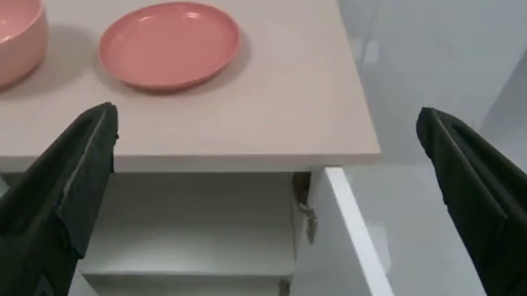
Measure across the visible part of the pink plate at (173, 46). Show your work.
Physical span ≈ 16.7 cm
Edges: (99, 46), (239, 46)
Apparent span = 239 − 99 = 140 px
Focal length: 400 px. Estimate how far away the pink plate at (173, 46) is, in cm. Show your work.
Depth = focal length × physical span ÷ apparent span = 400 × 16.7 ÷ 140 = 47.7 cm
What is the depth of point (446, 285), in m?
1.022
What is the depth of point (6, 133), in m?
0.399
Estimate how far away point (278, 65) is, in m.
0.461
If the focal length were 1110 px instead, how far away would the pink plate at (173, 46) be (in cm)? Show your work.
Depth = focal length × physical span ÷ apparent span = 1110 × 16.7 ÷ 140 = 132.4 cm
